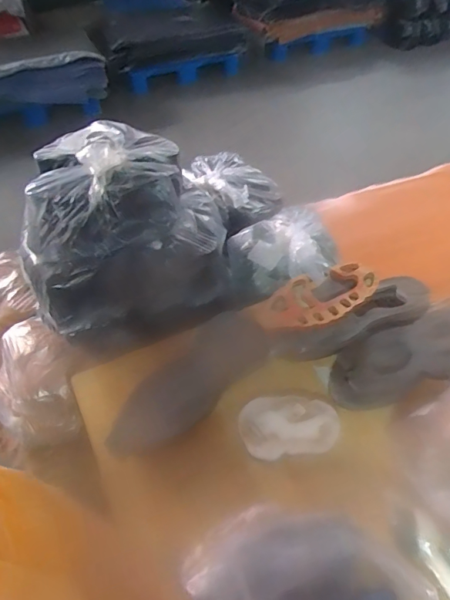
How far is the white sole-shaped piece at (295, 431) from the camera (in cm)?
72.2
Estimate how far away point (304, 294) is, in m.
0.748
